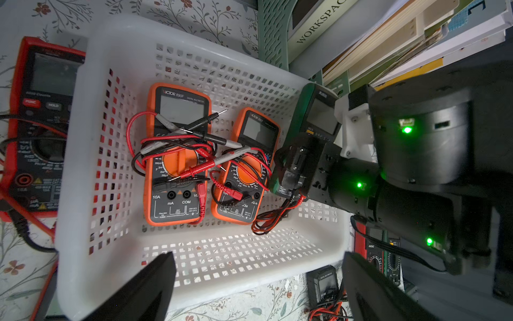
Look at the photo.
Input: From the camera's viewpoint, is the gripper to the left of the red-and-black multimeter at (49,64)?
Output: no
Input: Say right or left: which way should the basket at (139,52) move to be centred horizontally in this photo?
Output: right
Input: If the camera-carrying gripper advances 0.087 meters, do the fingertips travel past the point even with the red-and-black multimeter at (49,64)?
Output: no
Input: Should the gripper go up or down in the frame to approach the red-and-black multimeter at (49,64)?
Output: up
